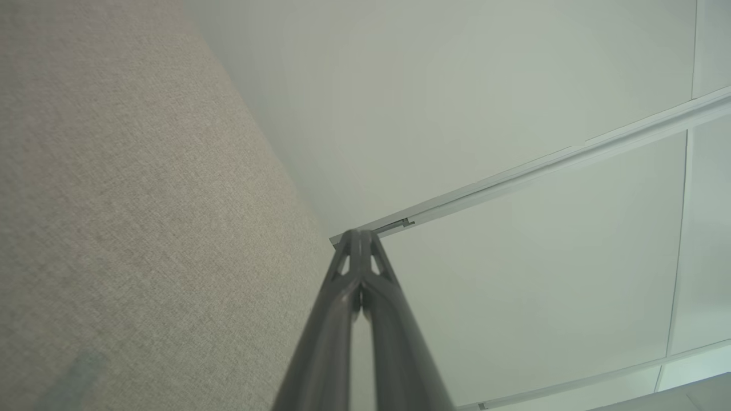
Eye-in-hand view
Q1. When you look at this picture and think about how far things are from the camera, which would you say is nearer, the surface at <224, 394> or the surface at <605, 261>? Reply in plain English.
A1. Between the surface at <224, 394> and the surface at <605, 261>, the one more in the foreground is the surface at <224, 394>.

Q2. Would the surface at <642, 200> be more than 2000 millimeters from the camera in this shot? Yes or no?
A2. no

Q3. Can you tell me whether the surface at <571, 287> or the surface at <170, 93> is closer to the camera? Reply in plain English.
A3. Between the surface at <571, 287> and the surface at <170, 93>, the lens is nearest to the surface at <170, 93>.

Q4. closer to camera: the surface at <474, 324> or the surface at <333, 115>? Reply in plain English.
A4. The nearer to the camera, of the surface at <474, 324> and the surface at <333, 115>, is the surface at <333, 115>.

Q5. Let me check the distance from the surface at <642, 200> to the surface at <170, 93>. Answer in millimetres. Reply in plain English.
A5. Between the surface at <642, 200> and the surface at <170, 93>, the distance is 1154 millimeters.

